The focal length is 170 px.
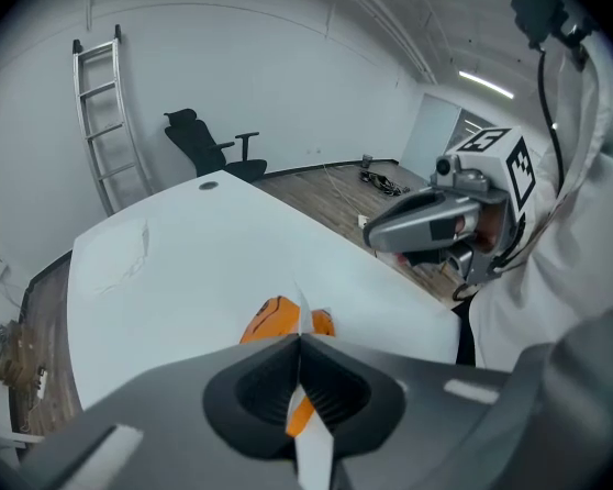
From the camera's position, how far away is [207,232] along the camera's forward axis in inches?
12.98

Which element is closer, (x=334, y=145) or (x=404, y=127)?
(x=334, y=145)

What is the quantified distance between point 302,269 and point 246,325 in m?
0.137

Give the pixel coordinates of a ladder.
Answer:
(98,120)

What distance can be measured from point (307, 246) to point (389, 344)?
0.235 m

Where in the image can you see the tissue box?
(270,320)

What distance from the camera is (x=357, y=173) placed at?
289.8 centimetres

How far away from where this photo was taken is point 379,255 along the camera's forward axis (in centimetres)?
150.2

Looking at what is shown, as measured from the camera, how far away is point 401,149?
389.6 centimetres

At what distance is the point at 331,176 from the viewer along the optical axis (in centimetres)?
256.2

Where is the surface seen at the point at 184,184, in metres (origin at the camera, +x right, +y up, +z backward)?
(-0.427, 0.222, -0.485)

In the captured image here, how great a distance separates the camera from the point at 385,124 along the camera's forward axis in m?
2.939

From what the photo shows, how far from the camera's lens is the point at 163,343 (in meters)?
0.162

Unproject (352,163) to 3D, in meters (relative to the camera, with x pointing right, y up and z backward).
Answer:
(0.914, 1.639, -3.104)

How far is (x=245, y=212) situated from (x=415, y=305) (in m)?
0.432

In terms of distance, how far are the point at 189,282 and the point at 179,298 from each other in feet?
0.103

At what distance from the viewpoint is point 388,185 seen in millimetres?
2613

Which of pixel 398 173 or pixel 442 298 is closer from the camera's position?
pixel 442 298

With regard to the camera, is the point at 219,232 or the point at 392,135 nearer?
the point at 219,232
